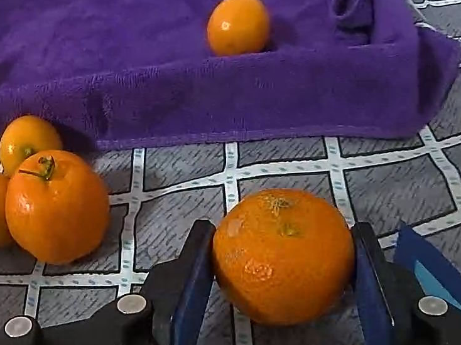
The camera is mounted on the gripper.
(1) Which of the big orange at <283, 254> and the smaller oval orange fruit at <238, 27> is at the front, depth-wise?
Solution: The big orange is nearer the lens.
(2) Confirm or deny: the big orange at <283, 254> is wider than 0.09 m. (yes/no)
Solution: no
